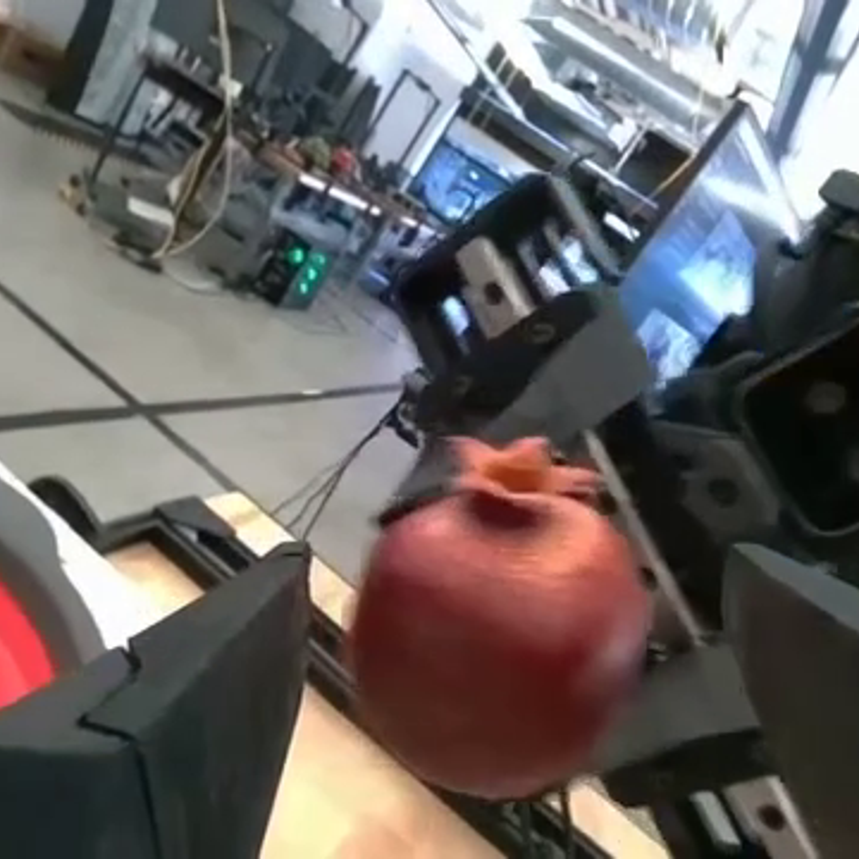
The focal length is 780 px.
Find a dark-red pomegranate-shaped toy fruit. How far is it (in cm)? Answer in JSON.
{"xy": [497, 635], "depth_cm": 11.0}
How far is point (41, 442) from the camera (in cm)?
237.5
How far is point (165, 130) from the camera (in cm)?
507.6
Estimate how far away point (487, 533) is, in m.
0.116
